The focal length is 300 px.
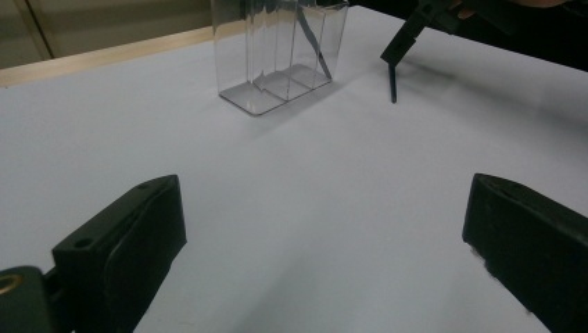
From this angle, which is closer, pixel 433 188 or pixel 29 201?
pixel 29 201

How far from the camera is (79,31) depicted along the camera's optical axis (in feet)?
3.971

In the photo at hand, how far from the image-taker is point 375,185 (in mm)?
227

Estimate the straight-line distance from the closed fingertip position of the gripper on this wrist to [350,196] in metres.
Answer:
0.108

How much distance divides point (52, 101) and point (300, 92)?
8.91 inches

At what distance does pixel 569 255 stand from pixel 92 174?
244 mm

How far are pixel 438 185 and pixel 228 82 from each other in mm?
203

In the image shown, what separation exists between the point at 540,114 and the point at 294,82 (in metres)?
0.286

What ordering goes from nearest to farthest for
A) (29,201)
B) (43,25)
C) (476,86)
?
(29,201) → (476,86) → (43,25)

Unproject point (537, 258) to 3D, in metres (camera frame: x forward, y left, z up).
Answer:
(0.067, -0.055, -0.021)

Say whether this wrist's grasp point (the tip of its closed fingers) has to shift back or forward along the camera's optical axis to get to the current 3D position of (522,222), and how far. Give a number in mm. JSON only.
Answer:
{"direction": "back", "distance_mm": 43}

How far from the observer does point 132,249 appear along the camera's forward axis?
67mm

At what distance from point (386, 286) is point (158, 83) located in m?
0.279

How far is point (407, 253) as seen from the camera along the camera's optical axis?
185mm

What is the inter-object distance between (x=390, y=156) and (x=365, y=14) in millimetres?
436

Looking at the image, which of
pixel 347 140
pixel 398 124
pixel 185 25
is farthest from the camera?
pixel 185 25

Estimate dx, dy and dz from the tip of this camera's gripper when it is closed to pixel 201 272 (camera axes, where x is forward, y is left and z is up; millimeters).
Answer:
(49, 60, -50)

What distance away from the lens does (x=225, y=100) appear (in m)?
0.295

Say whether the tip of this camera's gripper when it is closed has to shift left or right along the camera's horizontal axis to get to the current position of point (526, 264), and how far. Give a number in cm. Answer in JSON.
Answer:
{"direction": "right", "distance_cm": 4.5}

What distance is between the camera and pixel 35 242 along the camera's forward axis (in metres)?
0.165

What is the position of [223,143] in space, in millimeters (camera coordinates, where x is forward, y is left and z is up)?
(246, 57, 19)

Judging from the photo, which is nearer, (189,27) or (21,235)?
(21,235)

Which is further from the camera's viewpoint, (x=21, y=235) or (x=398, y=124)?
(x=398, y=124)

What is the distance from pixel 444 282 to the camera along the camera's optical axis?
17.2cm

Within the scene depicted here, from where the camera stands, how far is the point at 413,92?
1.153ft

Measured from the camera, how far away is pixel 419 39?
503mm

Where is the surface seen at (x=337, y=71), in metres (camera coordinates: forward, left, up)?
(0.373, -0.054, 0.118)
